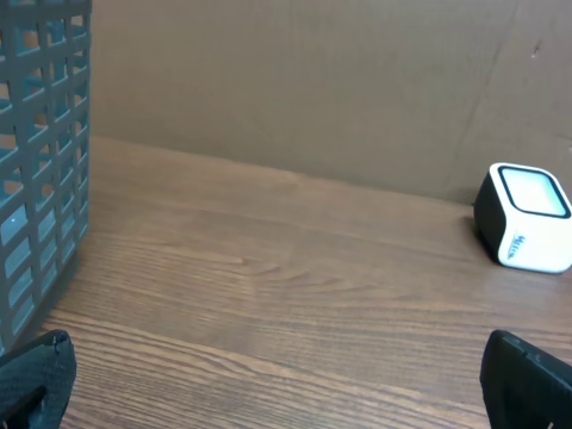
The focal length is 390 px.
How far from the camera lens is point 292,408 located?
0.270 m

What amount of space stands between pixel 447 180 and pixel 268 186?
0.279 meters

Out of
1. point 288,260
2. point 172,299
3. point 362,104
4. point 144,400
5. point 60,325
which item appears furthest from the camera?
point 362,104

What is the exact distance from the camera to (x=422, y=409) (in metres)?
0.285

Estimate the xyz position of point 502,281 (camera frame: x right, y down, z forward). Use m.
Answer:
(0.246, 0.077, 0.445)

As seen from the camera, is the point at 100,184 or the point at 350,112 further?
the point at 350,112

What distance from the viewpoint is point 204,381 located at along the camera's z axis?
0.907 feet

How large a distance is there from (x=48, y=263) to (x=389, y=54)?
486mm

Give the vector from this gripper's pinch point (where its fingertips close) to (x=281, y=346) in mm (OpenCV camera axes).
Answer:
(1, 74, 221)

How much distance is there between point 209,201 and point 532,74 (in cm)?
46.2

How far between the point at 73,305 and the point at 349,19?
48.0 centimetres

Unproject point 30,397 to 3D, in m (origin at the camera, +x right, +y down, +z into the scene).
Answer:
(-0.054, 0.039, 0.079)

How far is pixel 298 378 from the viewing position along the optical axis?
292 millimetres

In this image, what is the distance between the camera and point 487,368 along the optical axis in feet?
0.285

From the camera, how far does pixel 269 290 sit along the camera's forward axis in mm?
374

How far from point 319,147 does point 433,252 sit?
241 millimetres

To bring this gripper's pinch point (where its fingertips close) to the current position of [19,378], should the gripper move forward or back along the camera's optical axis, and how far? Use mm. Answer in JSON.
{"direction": "back", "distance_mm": 20}

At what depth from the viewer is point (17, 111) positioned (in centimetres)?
20.1

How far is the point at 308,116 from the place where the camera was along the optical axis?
0.597 m

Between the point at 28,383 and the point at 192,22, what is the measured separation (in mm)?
582

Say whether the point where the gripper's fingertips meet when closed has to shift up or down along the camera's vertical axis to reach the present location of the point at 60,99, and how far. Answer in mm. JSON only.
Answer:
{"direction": "up", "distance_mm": 112}

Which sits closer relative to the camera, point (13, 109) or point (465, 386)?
point (13, 109)

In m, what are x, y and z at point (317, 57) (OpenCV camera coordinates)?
(0.045, -0.224, 0.555)

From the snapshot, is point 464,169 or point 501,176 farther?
point 464,169

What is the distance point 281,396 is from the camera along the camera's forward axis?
0.277m

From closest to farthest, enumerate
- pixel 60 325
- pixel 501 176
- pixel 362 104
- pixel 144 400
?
pixel 144 400, pixel 60 325, pixel 501 176, pixel 362 104

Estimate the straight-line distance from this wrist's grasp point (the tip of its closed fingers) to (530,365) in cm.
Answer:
5.6
